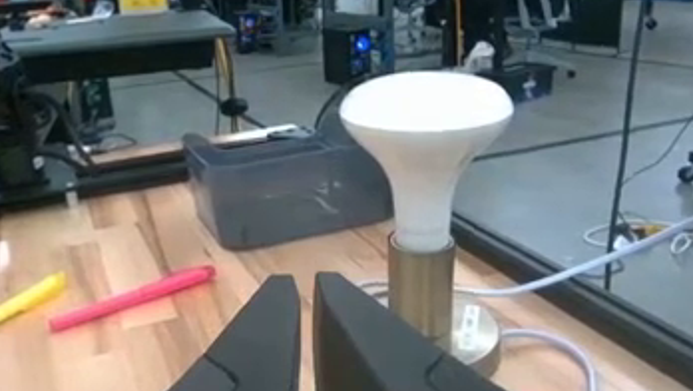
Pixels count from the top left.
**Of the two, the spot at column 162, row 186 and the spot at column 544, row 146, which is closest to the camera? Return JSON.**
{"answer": "spot at column 162, row 186"}

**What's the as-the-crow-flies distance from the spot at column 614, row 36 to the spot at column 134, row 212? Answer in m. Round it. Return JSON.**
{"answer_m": 5.1}

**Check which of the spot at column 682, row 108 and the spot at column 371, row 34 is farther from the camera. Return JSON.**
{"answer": "spot at column 371, row 34"}

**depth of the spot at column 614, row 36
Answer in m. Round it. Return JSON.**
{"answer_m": 5.1}

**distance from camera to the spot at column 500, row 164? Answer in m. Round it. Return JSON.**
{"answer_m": 3.5}

